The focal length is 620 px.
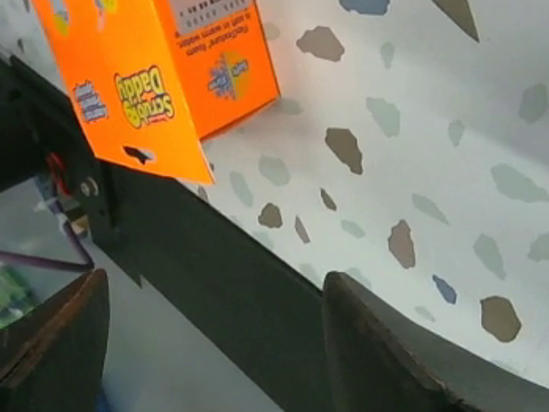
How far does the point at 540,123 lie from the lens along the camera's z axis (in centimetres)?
16.8

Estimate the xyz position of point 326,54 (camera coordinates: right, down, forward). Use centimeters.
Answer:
(1.7, -5.1, 21.2)

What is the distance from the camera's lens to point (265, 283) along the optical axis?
12.34 inches

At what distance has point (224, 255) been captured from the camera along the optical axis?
330 millimetres

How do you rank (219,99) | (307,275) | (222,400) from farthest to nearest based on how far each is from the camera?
(222,400), (307,275), (219,99)

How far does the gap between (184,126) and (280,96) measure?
4.2 centimetres

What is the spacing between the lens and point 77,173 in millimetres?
417

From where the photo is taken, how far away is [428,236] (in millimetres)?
218

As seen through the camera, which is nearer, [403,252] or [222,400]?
[403,252]

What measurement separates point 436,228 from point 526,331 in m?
0.04

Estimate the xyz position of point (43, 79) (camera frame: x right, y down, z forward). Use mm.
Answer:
(-160, -87, 415)

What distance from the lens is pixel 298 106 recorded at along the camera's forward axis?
0.23 metres

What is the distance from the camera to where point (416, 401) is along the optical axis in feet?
0.27

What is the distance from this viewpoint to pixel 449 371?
8.9 centimetres

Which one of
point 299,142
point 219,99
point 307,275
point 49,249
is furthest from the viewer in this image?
point 49,249

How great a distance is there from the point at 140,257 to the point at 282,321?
14.0 centimetres

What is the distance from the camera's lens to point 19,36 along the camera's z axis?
0.41 m

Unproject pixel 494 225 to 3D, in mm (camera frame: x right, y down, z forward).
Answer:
(67, 6, 195)

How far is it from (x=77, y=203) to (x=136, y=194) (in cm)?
9.3

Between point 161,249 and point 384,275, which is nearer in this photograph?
point 384,275

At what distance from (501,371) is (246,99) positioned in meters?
0.16

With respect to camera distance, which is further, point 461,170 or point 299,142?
point 299,142

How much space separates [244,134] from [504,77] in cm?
12.4
